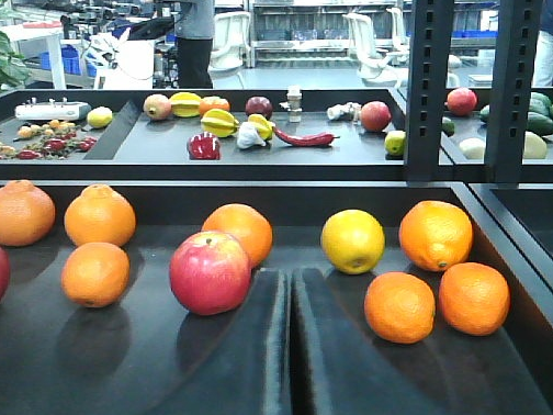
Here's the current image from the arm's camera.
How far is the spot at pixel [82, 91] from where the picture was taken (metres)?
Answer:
Roughly 1.637 m.
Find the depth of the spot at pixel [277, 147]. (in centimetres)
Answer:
About 129.8 cm.
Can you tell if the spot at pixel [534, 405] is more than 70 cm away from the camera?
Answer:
Nope.
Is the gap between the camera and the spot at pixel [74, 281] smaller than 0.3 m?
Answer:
Nope.
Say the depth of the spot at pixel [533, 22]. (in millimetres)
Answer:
The camera is 742 mm from the spot at pixel [533, 22].
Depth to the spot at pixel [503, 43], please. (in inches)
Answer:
Roughly 30.3 in.
